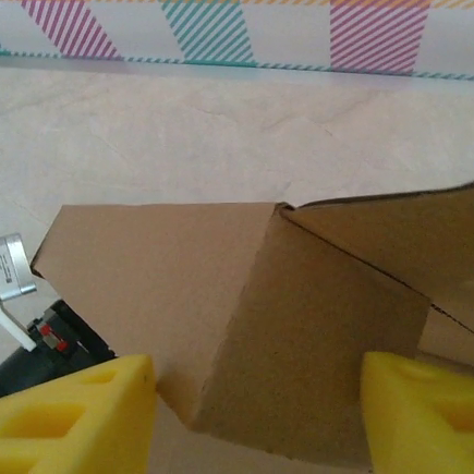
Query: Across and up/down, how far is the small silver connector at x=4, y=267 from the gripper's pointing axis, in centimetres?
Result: left 16.5 cm and down 8.4 cm
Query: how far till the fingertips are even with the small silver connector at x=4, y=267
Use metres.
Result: ~0.169 m
